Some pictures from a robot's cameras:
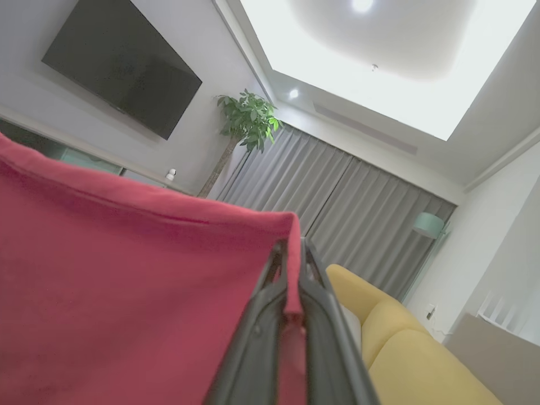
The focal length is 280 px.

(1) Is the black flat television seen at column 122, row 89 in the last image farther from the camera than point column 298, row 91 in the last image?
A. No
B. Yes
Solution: A
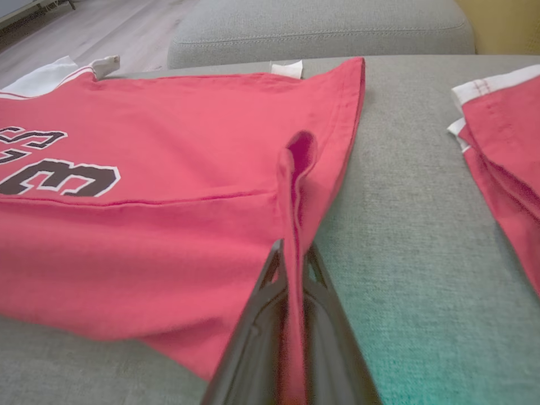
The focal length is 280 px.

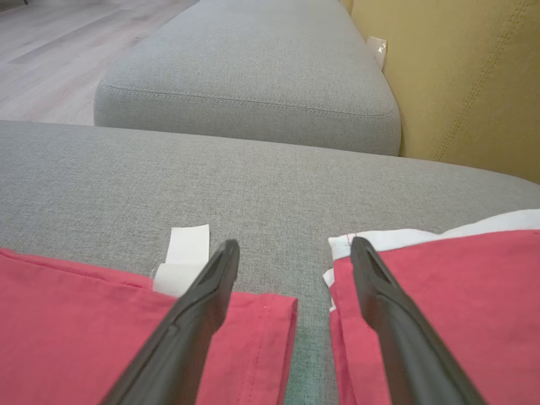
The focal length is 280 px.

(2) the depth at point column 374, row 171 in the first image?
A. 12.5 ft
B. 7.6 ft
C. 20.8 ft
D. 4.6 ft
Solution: A
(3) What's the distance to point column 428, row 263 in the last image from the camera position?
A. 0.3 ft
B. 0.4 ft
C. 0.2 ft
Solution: B
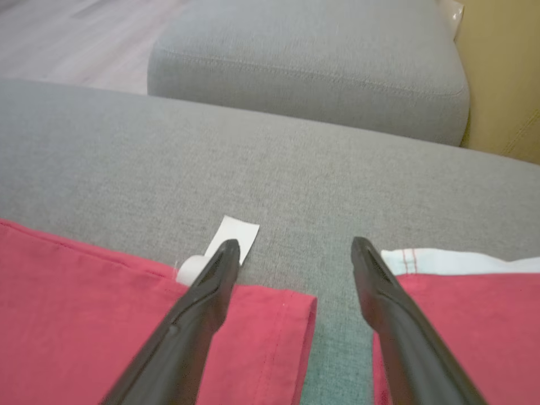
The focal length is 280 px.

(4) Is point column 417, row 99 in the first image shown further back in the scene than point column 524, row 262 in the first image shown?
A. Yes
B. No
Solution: A
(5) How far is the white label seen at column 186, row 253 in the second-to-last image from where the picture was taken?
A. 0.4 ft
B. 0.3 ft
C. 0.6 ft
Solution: C
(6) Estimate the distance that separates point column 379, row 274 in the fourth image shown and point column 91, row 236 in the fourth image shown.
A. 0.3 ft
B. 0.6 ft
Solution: B
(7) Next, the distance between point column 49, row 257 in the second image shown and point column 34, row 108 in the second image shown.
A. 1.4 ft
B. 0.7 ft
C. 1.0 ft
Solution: B
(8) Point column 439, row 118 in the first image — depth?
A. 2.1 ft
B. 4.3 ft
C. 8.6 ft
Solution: C
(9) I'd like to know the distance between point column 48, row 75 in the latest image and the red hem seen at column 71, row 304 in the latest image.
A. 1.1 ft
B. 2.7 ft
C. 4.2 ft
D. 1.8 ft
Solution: C
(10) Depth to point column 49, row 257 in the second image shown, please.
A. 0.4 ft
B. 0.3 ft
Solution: A
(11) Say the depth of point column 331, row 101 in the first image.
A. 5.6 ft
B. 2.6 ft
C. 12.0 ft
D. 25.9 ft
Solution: C
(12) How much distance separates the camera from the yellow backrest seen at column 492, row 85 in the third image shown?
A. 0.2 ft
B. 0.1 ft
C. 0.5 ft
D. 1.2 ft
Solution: D
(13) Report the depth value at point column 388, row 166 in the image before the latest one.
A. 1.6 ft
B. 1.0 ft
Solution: B
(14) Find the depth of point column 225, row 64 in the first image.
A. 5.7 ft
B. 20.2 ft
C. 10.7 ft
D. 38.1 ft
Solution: C
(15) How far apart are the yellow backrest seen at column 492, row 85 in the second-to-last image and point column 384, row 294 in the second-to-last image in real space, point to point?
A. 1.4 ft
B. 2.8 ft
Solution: A
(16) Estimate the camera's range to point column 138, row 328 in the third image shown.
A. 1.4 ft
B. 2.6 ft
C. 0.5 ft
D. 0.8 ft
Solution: C
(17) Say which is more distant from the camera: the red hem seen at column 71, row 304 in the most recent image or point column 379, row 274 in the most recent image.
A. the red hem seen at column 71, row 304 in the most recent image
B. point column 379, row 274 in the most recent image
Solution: A
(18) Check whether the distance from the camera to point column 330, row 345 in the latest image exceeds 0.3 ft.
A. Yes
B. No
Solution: A
